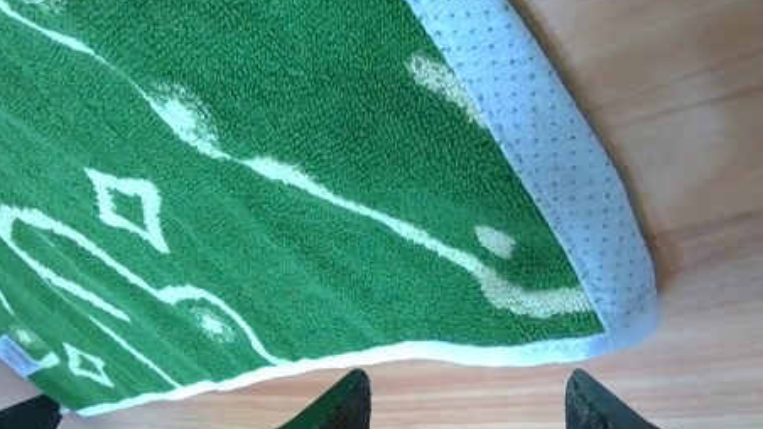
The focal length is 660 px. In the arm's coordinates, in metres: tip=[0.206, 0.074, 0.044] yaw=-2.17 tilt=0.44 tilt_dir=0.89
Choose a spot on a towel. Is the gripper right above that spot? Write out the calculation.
Towel: pixel (262, 139)
Going straight down, the gripper lands at: (515, 307)
Offset right in the image ≈ -0.067 m
Offset up in the image ≈ 0.031 m
Image right, in the arm's axes = (cos(yaw), sin(yaw)) = (cos(-2.17), sin(-2.17)) = (-0.564, -0.826)
Image up, in the arm's axes = (-sin(yaw), cos(yaw)) = (0.826, -0.564)
Move = offset right × image right + offset up × image up = -0.067 × (-0.564, -0.826) + 0.031 × (0.826, -0.564) = (0.063, 0.038) m
Target = tip + move = (0.206, 0.074) + (0.063, 0.038) = (0.269, 0.112) m
Length of the move = √(0.063² + 0.038²) = 0.074 m
Lined up (within 0.02 m)? 0.074 ≥ 0.02, so no
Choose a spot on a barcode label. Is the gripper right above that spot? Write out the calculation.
Barcode label: pixel (2, 347)
Going straight down, the gripper lands at: (515, 307)
Offset right in the image ≈ -0.354 m
Offset up in the image ≈ -0.208 m
Image right, in the arm's axes = (cos(yaw), sin(yaw)) = (cos(-2.17), sin(-2.17)) = (-0.564, -0.826)
Image up, in the arm's axes = (-sin(yaw), cos(yaw)) = (0.826, -0.564)
Move = offset right × image right + offset up × image up = -0.354 × (-0.564, -0.826) + (-0.208) × (0.826, -0.564) = (0.028, 0.410) m
Target = tip + move = (0.206, 0.074) + (0.028, 0.410) = (0.234, 0.484) m
Length of the move = √(0.028² + 0.410²) = 0.411 m
Lined up (within 0.02 m)? 0.411 ≥ 0.02, so no
